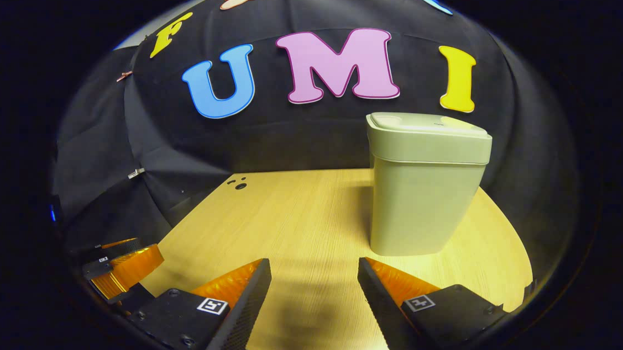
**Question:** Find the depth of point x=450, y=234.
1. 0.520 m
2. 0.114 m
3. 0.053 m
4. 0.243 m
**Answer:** 4

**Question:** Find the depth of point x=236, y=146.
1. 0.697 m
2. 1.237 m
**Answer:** 1

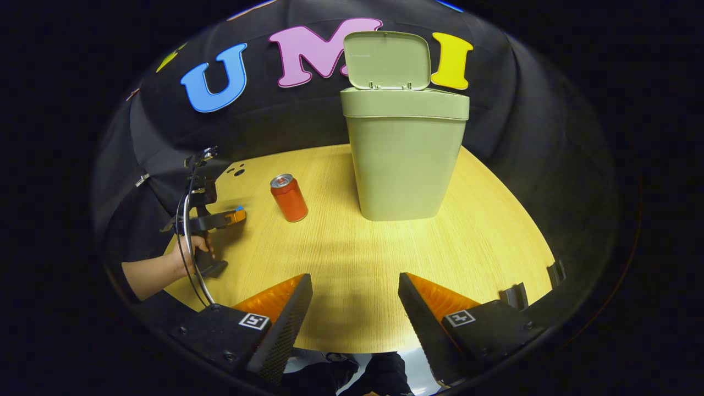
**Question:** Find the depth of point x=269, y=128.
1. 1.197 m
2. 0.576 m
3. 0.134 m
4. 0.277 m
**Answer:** 2

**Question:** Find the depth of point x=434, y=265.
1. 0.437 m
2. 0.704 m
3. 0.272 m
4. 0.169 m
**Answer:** 3

